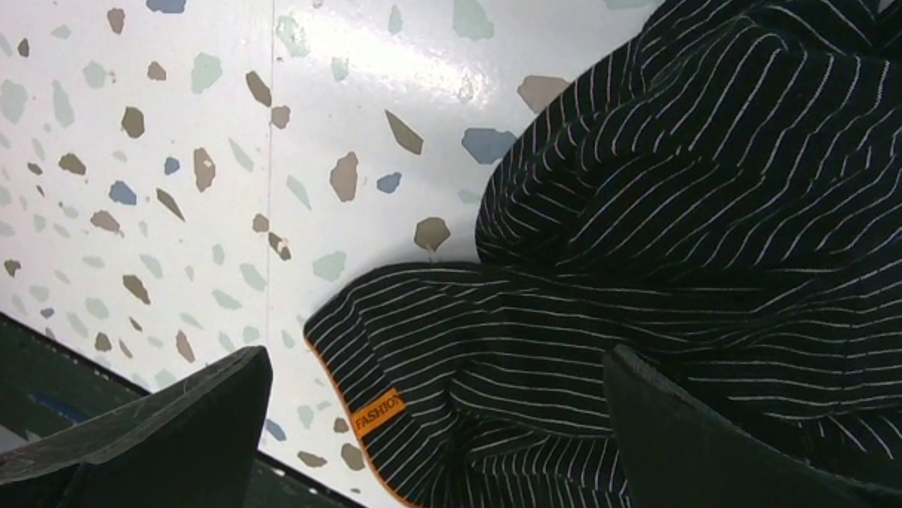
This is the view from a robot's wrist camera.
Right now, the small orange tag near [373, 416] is ninety-eight millimetres from the gripper tips.
